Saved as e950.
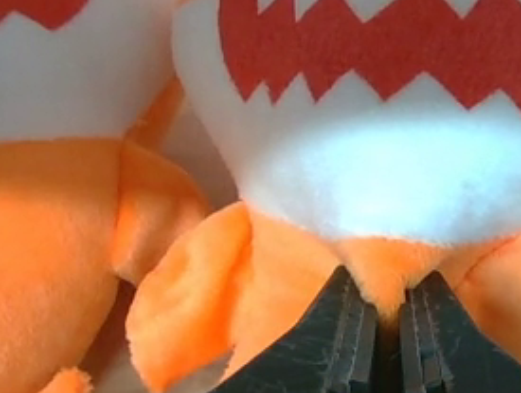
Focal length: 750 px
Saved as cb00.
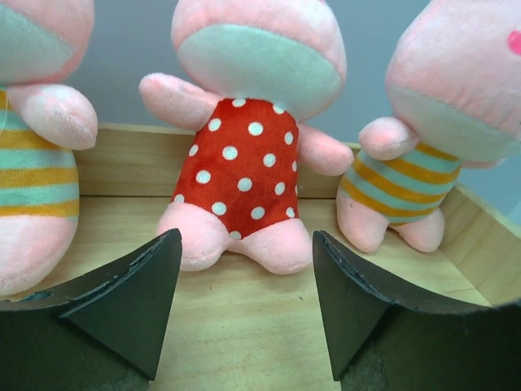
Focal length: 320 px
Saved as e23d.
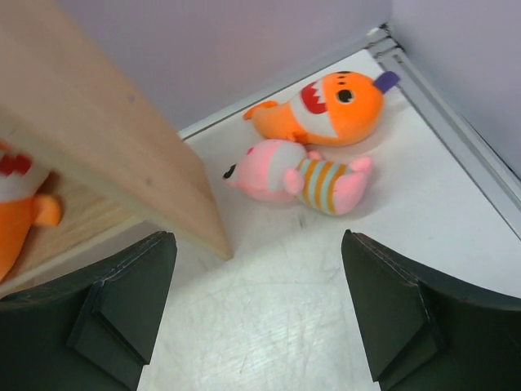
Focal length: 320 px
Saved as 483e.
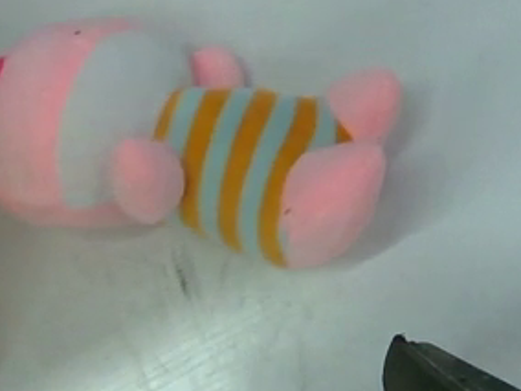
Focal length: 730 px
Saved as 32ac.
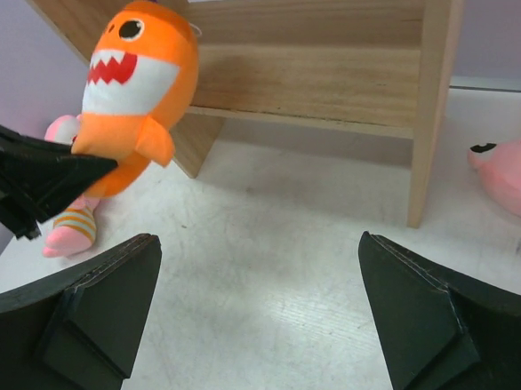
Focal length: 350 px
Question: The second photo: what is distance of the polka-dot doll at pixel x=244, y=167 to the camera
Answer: 182mm

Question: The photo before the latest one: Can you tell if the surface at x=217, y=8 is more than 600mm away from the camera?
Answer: no

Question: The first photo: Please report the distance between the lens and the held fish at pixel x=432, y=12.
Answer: 117mm

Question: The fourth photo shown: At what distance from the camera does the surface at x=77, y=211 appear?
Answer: 296mm

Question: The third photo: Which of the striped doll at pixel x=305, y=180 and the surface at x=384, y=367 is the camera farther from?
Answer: the striped doll at pixel x=305, y=180

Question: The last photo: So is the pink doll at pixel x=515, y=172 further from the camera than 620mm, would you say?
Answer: no

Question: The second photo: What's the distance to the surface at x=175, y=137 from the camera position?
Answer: 225mm

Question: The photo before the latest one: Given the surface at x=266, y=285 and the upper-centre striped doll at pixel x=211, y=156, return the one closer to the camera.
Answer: the upper-centre striped doll at pixel x=211, y=156

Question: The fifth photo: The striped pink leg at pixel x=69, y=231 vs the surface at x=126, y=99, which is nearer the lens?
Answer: the surface at x=126, y=99

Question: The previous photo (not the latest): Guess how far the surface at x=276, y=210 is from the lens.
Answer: 277mm

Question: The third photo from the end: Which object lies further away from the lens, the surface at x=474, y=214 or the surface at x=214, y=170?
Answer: the surface at x=214, y=170

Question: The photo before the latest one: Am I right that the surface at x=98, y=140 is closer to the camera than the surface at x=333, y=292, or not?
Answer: yes

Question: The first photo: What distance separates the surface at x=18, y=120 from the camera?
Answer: 178mm

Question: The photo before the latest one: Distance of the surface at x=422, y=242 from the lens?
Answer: 342mm

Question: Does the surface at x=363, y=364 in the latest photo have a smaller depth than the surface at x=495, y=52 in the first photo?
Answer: no

